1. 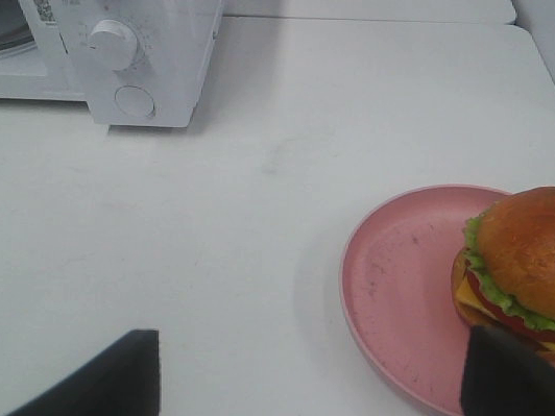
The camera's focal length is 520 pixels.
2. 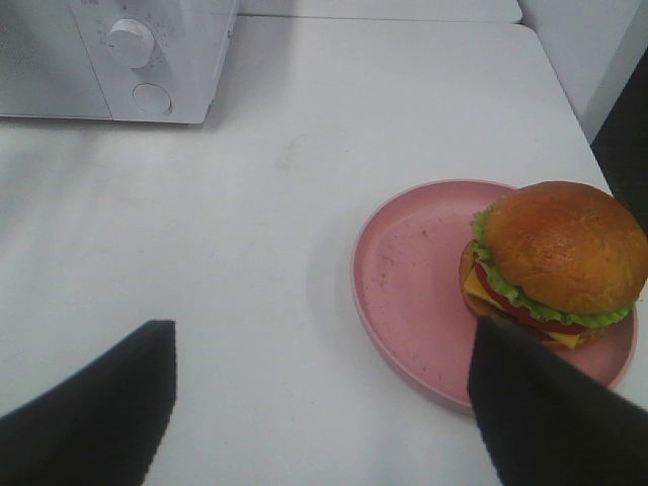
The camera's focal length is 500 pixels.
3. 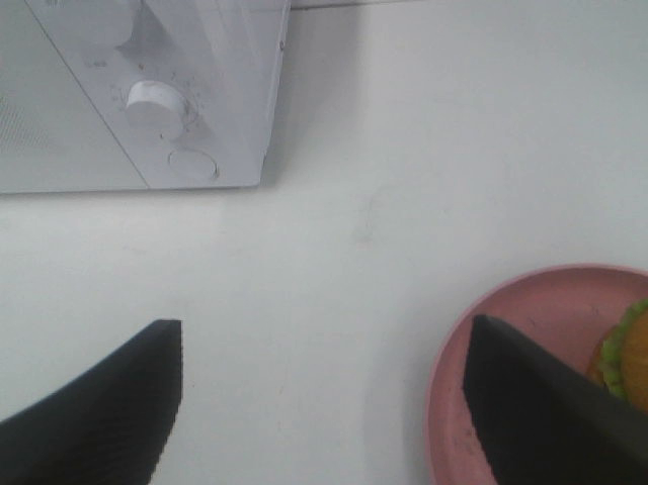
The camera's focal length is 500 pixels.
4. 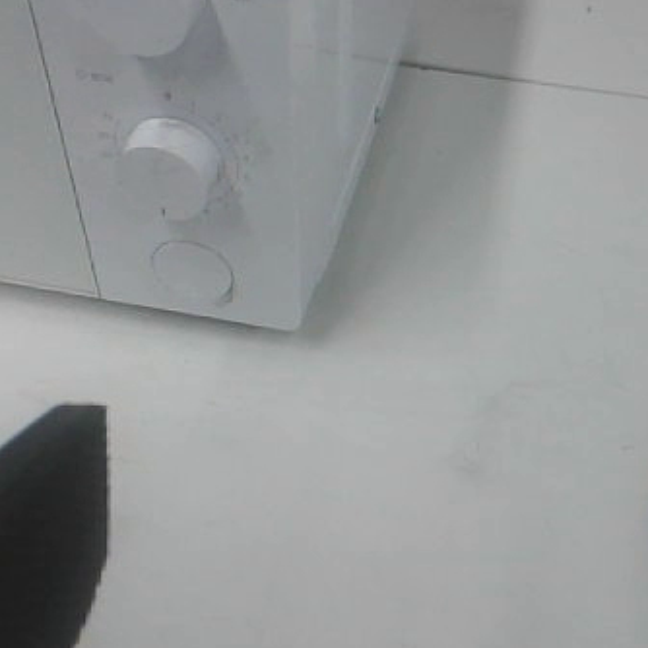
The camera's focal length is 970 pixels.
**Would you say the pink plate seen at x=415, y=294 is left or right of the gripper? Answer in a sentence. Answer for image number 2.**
Horizontally, the pink plate seen at x=415, y=294 is offset from the gripper to the right.

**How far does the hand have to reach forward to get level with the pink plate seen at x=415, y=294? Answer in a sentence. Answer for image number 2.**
Moving straight along its axis, the tool tip reaches the level of the pink plate seen at x=415, y=294 after 24.8 cm.

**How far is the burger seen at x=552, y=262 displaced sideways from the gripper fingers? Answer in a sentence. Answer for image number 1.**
The left/right gap between the gripper fingers and the burger seen at x=552, y=262 measures 14.4 cm right.

